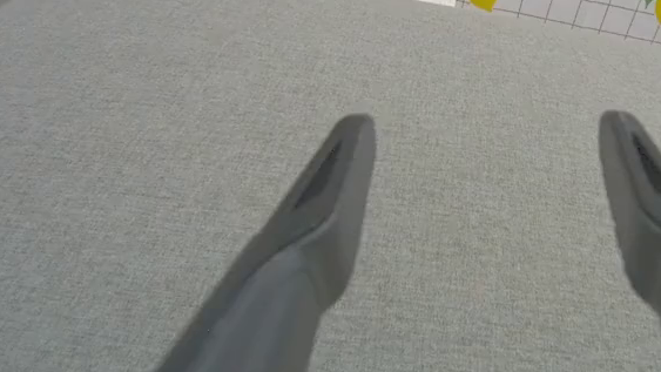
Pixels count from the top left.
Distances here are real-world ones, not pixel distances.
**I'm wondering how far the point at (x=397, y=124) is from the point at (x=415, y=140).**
1.5 centimeters.

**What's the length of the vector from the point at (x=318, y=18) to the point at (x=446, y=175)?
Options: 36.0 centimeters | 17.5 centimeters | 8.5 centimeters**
17.5 centimeters

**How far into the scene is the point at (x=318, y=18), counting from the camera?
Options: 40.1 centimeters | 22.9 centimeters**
40.1 centimeters

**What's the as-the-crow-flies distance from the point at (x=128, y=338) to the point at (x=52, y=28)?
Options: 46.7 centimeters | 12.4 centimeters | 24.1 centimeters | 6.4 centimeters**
24.1 centimeters

